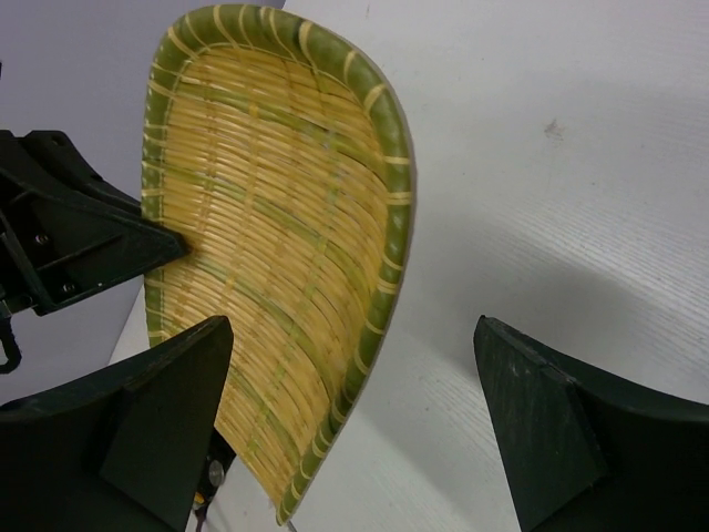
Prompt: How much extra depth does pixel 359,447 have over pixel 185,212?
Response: 167 mm

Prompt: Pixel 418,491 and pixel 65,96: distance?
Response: 622 mm

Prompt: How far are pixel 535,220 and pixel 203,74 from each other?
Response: 253 mm

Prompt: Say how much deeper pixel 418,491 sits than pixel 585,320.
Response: 56 mm

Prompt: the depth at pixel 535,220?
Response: 331 mm

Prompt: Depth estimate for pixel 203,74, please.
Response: 195 mm

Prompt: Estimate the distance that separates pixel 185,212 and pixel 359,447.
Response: 274 mm

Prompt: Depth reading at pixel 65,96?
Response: 562 mm

